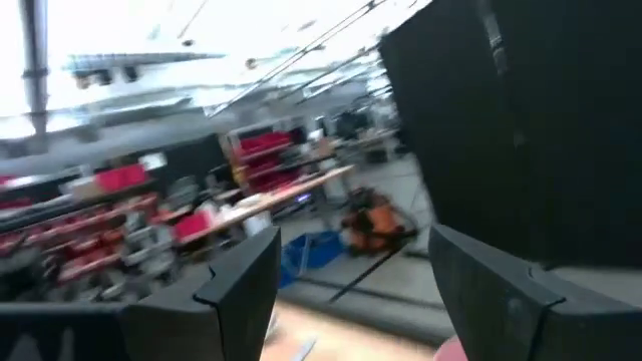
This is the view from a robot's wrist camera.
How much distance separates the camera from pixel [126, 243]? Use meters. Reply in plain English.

In camera coordinates, pixel [126, 243] has a depth of 1.979 m.

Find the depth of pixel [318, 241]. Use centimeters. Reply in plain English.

Relative to the camera, pixel [318, 241] sits at a depth of 309.6 cm.

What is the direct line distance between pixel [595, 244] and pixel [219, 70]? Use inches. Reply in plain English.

The distance of pixel [595, 244] from pixel [219, 70] is about 183.1 in.

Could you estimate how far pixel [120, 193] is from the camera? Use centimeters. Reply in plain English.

The distance from the camera to pixel [120, 193] is 206.6 cm.

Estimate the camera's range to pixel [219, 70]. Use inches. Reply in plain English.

The distance between the lens and pixel [219, 70] is 185.6 in.

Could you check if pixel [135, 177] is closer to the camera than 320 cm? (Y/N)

Y

